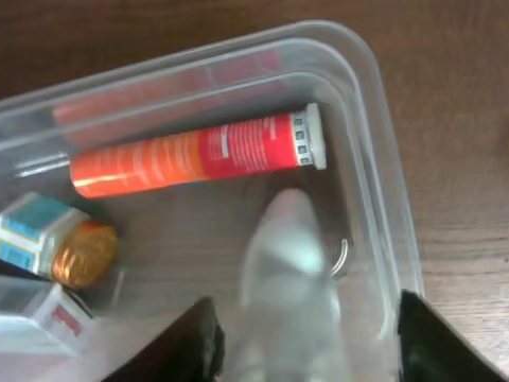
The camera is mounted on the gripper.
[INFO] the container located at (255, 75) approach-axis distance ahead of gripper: 5 inches.
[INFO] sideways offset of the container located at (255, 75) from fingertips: Left: 1 inch.
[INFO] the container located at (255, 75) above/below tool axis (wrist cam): Up: 2 inches.
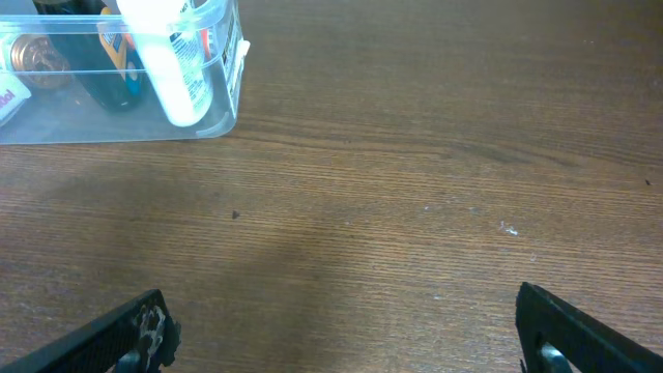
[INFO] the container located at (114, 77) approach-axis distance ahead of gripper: 5 inches.
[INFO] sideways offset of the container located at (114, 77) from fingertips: Left: 5 inches.
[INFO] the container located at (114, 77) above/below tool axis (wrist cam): Up: 2 inches.
